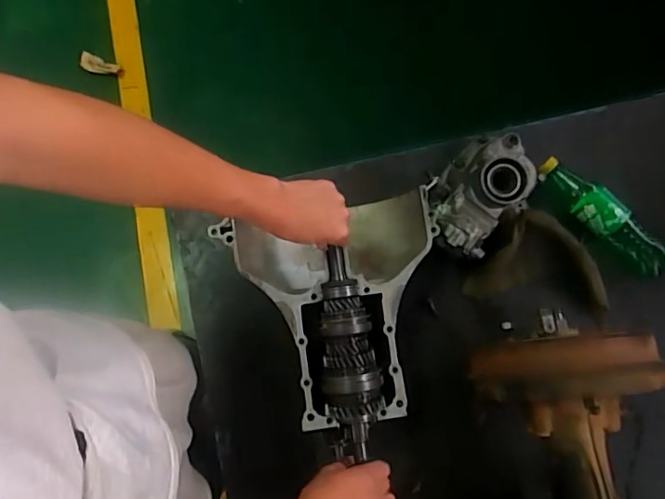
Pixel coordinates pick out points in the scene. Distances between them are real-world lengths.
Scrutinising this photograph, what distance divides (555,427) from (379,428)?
0.731ft

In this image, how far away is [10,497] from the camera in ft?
0.991

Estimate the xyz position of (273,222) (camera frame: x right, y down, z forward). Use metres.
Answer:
(-0.065, -0.030, 0.572)

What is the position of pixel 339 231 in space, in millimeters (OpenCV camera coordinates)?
(9, -21, 606)

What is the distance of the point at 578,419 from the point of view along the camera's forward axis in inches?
23.77

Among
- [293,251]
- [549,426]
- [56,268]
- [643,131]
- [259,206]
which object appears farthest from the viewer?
[56,268]

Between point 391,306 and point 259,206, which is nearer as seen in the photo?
point 259,206

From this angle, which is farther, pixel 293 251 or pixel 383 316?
pixel 293 251

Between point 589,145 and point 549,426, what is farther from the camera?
point 589,145

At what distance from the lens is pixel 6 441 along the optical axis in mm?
304

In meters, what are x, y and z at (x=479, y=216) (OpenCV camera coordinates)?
(0.206, -0.046, 0.724)

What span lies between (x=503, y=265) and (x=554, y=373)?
0.245 meters

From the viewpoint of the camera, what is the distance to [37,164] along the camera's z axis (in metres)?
0.379

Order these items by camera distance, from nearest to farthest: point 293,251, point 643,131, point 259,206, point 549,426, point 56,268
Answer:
point 259,206, point 549,426, point 293,251, point 643,131, point 56,268

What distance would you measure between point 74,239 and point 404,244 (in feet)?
3.467

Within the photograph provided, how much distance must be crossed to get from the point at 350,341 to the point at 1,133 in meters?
0.433

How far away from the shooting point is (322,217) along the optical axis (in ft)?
1.958

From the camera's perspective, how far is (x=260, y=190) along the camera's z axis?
554 millimetres

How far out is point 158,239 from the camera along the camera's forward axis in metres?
1.395

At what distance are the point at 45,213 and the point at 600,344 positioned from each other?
1.338 metres

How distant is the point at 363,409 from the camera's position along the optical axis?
63.6cm

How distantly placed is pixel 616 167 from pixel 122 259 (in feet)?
4.104

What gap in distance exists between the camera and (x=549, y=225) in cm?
75.1
